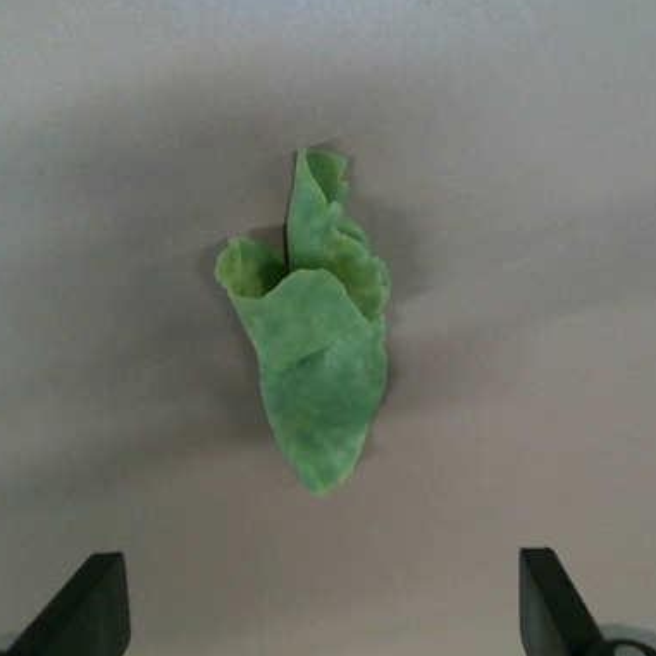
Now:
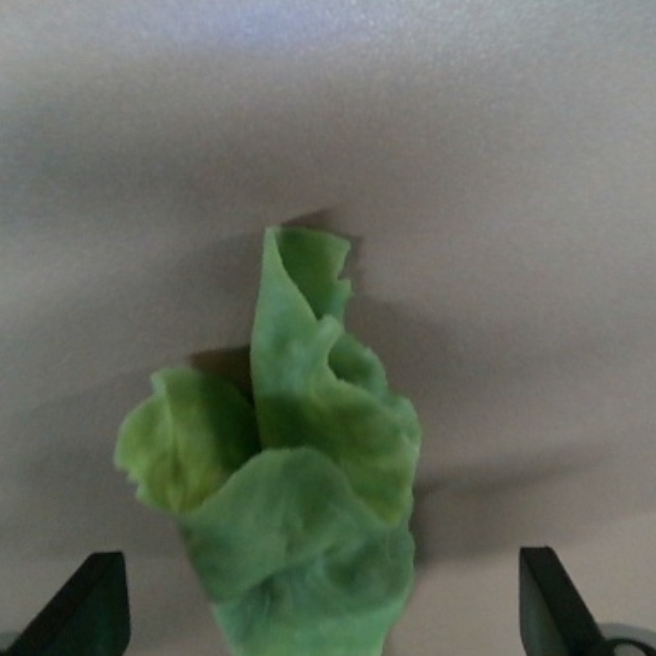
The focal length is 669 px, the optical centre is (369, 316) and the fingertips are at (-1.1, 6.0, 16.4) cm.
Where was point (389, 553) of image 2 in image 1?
[371, 356]
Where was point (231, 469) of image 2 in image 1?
[280, 280]
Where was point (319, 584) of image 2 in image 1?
[328, 371]
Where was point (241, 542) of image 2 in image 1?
[284, 326]
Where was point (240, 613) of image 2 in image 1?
[277, 390]
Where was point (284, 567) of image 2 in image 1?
[307, 352]
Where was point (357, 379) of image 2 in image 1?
[351, 237]
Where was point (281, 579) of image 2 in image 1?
[304, 364]
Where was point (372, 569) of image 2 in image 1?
[361, 366]
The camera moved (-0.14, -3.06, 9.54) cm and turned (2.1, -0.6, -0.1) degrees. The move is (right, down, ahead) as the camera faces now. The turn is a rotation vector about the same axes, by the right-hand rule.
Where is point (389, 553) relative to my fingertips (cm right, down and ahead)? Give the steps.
In image 1: (371, 356)
Lens distortion: small
Corrected for the turn = (371, 356) rotated by (-2.1, 0.6, 0.1) degrees = (378, 381)
Parallax in y = 381 − 553 = -172 px
Pixels from centre = 381 − 316 = 65 px
Depth = (focal length × move down − pixels from centre × move ahead) / parallax = (669 × (-3.06) − 65 × 9.54) / (-172) = (-2047.14 − 620.1) / (-172) = -2667.24 / (-172) = 15.5 cm
Right of the camera = (x − centre x) × depth / focal length = (389 − 369) × 15.5 / 669 = 0.5 cm
Down from the camera = (y − centre y) × depth / focal length = (553 − 316) × 15.5 / 669 = 5.5 cm
From the fingertips = (right, down, depth) − fingertips = (0.5, 5.5, 15.5) − (-1.1, 6.0, 16.4) = (1.6, -0.5, -0.9) cm
Is that point where the fingertips would close? yes
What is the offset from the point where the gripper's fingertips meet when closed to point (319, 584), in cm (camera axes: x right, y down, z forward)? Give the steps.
In image 1: (328, 371)
Lens distortion: small
Corrected for the turn = (328, 371) rotated by (-2.1, 0.6, 0.1) degrees = (335, 396)
Parallax in y = 396 − 584 = -188 px
Pixels from centre = 396 − 316 = 80 px
Depth = (focal length × move down − pixels from centre × move ahead) / parallax = (669 × (-3.06) − 80 × 9.54) / (-188) = (-2047.14 − 763.2) / (-188) = -2810.34 / (-188) = 14.9 cm
Right of the camera = (x − centre x) × depth / focal length = (319 − 369) × 14.9 / 669 = -1.1 cm
Down from the camera = (y − centre y) × depth / focal length = (584 − 316) × 14.9 / 669 = 6.0 cm
From the fingertips = (right, down, depth) − fingertips = (-1.1, 6.0, 14.9) − (-1.1, 6.0, 16.4) = (0.0, 0.0, -1.5) cm
Is that point where the fingertips would close? yes
